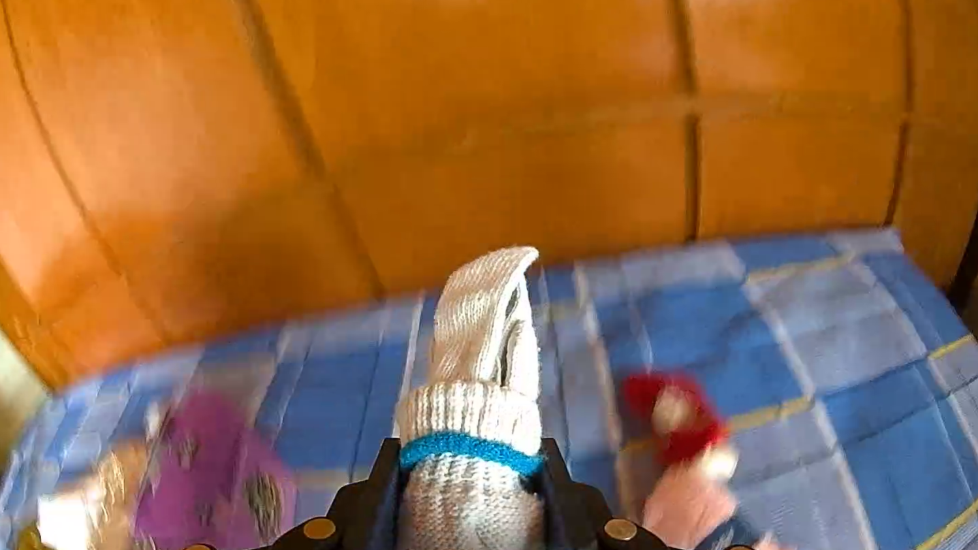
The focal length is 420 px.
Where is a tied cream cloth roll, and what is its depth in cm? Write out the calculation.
Position in the image: (468, 428)
Edges: (398, 422), (540, 417)
Apparent span = sqrt((540 - 398)^2 + (422 - 417)^2) = 142 px
Actual span: about 3.9 cm
Depth = focal length * actual span / apparent span = 420 * 3.9 / 142 = 11.5 cm
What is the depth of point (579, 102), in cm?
34.5
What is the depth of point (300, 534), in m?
0.074
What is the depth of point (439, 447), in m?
0.105
